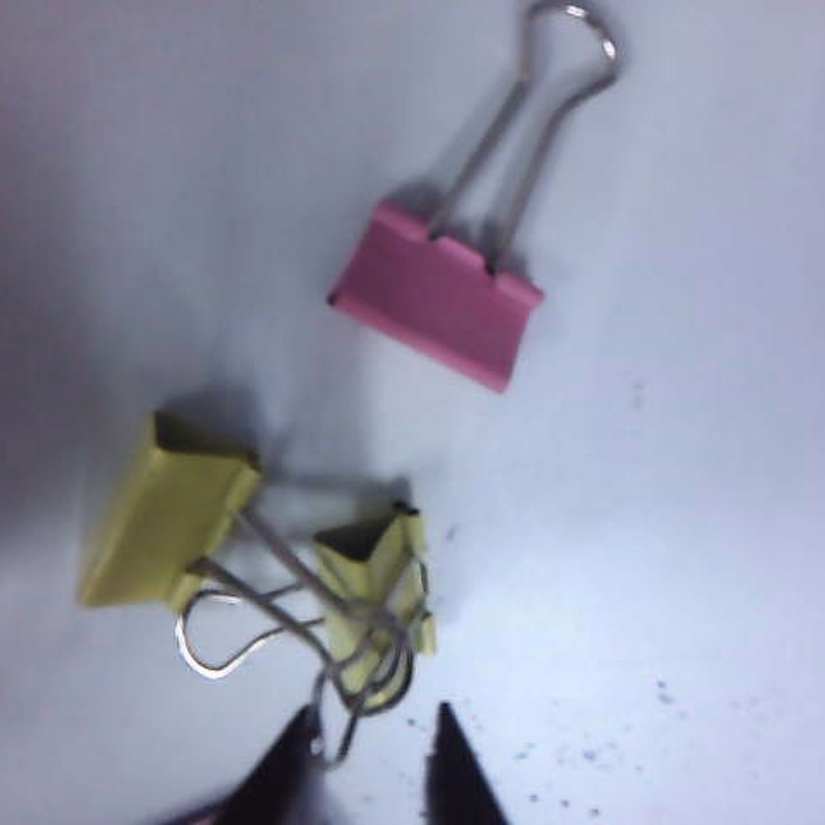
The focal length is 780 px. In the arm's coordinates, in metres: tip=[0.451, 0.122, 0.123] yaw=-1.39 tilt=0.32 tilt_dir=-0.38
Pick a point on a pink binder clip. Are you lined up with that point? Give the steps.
Pink binder clip: pixel (435, 291)
Spot straight below the gripper: (375, 632)
Gap right in the picture ≈ 0.009 m
Gap up in the picture ≈ 0.049 m
Picture right, in the arm's axes = (cos(yaw), sin(yaw)) = (cos(-1.39), sin(-1.39)) = (0.180, -0.984)
Picture up, in the arm's axes = (-sin(yaw), cos(yaw)) = (0.984, 0.180)
Move = gap right * picture right + gap up * picture up = 0.009 * (0.180, -0.984) + 0.049 * (0.984, 0.180) = (0.050, 0.000) m
Goal = tip + move = (0.451, 0.122) + (0.050, 0.000) = (0.501, 0.122) m
Distance to move = sqrt(0.050^2 + 0.000^2) = 0.050 m
Lined up (within 0.02 m)? 0.050 >= 0.02, so no
